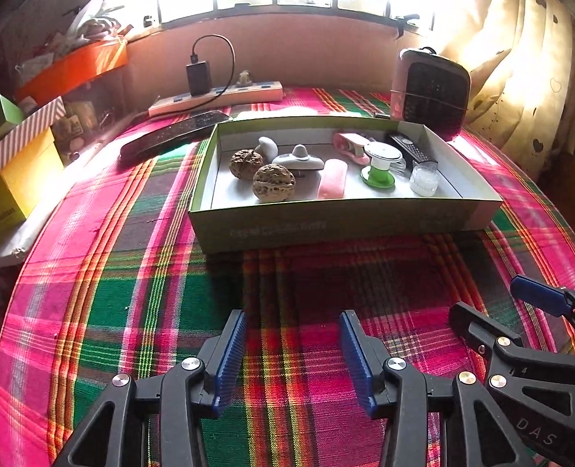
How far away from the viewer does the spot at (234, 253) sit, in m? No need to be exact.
0.16
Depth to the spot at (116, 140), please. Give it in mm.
338
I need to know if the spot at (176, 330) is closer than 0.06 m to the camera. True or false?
False
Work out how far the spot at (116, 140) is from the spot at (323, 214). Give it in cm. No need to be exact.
41
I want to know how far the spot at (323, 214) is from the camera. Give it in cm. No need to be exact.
14
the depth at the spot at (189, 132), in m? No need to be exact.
0.28
